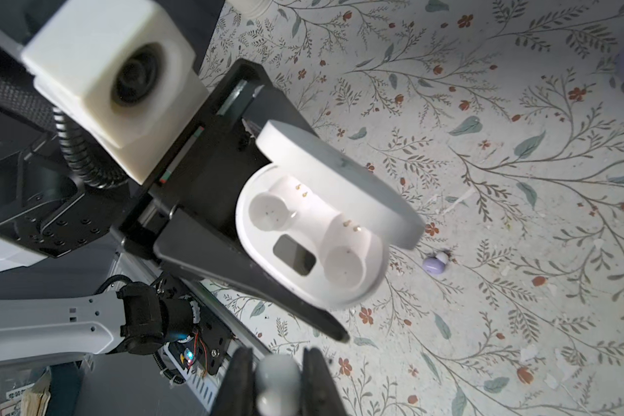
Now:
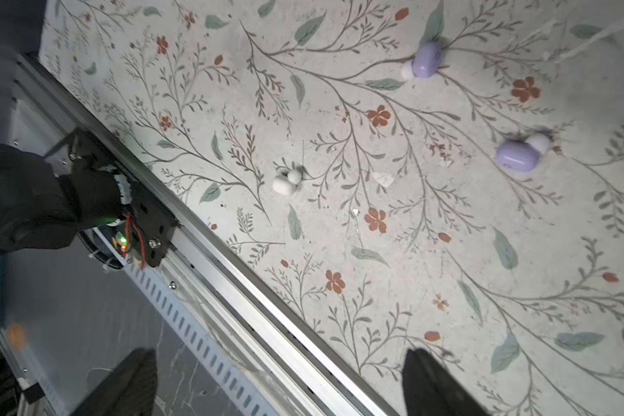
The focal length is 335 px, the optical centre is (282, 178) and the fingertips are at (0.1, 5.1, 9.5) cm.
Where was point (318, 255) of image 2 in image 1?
[333, 346]
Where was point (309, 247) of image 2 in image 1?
[326, 342]
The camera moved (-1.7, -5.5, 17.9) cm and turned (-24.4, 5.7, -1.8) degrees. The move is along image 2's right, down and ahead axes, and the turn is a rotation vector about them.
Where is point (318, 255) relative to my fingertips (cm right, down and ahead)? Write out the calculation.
Same point in image 1: (333, 346)
Lens distortion: small, but non-square pixels can throw off triangulation
Depth by eye ≈ 28.7 cm
Right of the camera ≈ 3.1 cm
Down from the camera ≈ 6.1 cm
From the fingertips = (right, down, depth) − fingertips = (3.1, 6.1, 28.7) − (0.1, 5.1, 9.5) = (3.0, 1.0, 19.2) cm
Would the fingertips close on that exact spot? no
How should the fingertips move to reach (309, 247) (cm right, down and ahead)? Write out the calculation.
Same point in image 1: (326, 342)
Lens distortion: small, but non-square pixels can throw off triangulation
Depth by eye ≈ 29.2 cm
Right of the camera ≈ 2.3 cm
Down from the camera ≈ 5.6 cm
From the fingertips = (right, down, depth) − fingertips = (2.3, 5.6, 29.2) − (0.1, 5.1, 9.5) = (2.2, 0.5, 19.7) cm
Would the fingertips close on that exact spot? no
